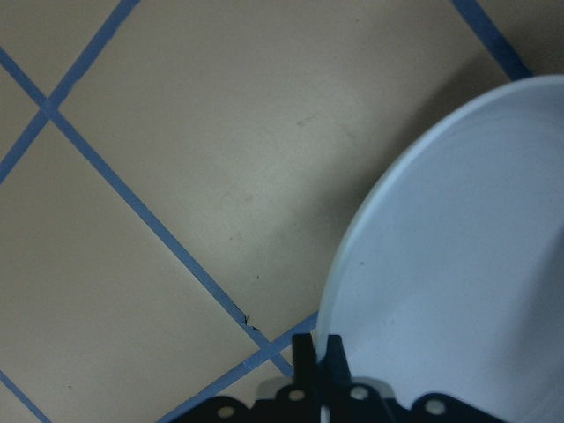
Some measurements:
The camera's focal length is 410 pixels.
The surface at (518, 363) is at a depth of 23.3 cm.
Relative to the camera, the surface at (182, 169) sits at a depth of 27.7 cm.
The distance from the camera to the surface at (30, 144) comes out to 29.6 cm.
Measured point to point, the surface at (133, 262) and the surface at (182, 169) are 8.5 cm apart.
